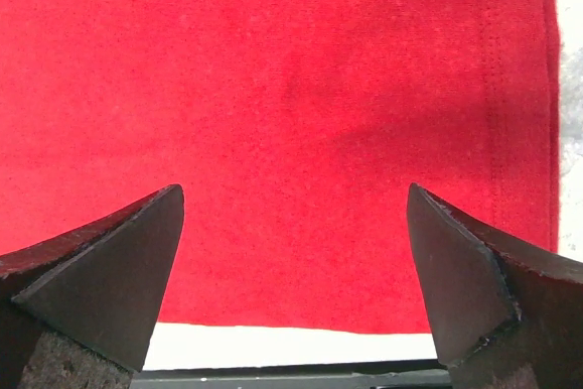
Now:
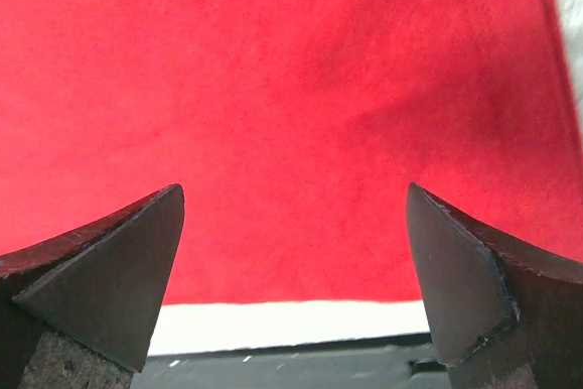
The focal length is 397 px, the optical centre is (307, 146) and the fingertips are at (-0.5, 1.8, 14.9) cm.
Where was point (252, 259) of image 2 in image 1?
[233, 281]
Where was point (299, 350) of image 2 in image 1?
[262, 373]
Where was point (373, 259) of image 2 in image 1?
[352, 291]
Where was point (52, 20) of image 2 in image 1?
[58, 17]
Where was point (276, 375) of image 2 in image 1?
out of view
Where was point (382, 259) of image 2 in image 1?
[361, 291]
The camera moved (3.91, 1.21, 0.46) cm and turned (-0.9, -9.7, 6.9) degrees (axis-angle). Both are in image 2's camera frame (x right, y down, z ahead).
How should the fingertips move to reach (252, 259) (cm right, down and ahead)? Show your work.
In image 1: (233, 281)
Lens distortion: small
Corrected for the turn = (233, 281) rotated by (0.9, 9.7, -6.9) degrees = (317, 276)
Shift in x = 317 - 252 = 65 px
Pixels from centre = 317 - 307 = 10 px
Depth = (focal length * move right - pixels from centre * move ahead) / shift = (397 * 3.91 - 10 * 0.46) / 65 = (1552.27 - 4.6) / 65 = 1547.67 / 65 = 23.8 cm
Right of the camera = (x - centre x) * depth / focal length = (252 - 307) * 23.8 / 397 = -3.3 cm
Down from the camera = (y - centre y) * depth / focal length = (259 - 146) * 23.8 / 397 = 6.8 cm
From the fingertips = (right, down, depth) - fingertips = (-3.3, 6.8, 23.8) - (-0.5, 1.8, 14.9) = (-2.8, 5.0, 8.9) cm
Between the fingers? no
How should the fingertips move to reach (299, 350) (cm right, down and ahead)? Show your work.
In image 1: (262, 373)
Lens distortion: small
Corrected for the turn = (262, 373) rotated by (0.9, 9.7, -6.9) degrees = (356, 365)
Shift in x = 356 - 299 = 57 px
Pixels from centre = 356 - 307 = 49 px
Depth = (focal length * move right - pixels from centre * move ahead) / shift = (397 * 3.91 - 49 * 0.46) / 57 = (1552.27 - 22.54) / 57 = 1529.73 / 57 = 26.8 cm
Right of the camera = (x - centre x) * depth / focal length = (299 - 307) * 26.8 / 397 = -0.5 cm
Down from the camera = (y - centre y) * depth / focal length = (350 - 146) * 26.8 / 397 = 13.8 cm
From the fingertips = (right, down, depth) - fingertips = (-0.5, 13.8, 26.8) - (-0.5, 1.8, 14.9) = (0.0, 12.0, 11.9) cm
Between the fingers? no
